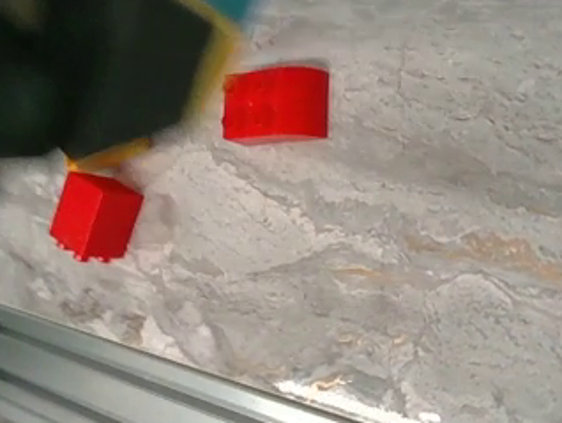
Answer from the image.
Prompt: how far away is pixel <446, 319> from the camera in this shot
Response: 28.8 centimeters from the camera.

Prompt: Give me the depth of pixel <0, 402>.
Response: 44.7 centimeters or so.

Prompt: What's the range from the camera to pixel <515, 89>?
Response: The camera is 28.0 centimeters from pixel <515, 89>.

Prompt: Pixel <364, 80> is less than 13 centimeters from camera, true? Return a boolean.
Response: False

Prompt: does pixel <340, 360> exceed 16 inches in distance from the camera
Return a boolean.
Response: False

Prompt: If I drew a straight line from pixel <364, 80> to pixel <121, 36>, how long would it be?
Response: Looks like 16.0 centimeters.

